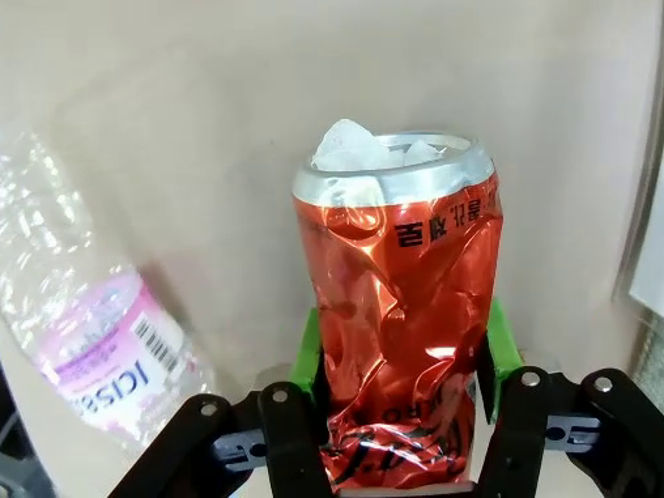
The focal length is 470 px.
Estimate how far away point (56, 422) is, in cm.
21.7
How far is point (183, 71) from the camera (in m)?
0.153
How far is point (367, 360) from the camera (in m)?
0.110
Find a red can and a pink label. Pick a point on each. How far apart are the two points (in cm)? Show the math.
Red can: pixel (403, 289), depth: about 10.5 cm
Pink label: pixel (116, 352), depth: about 13.8 cm
Gap across the image: about 9.3 cm
Depth gap = 13.8 - 10.5 = 3.3 cm
Distance = sqrt(gap across the image^2 + depth gap^2) = sqrt(9.3^2 + 3.3^2) = 9.9 cm
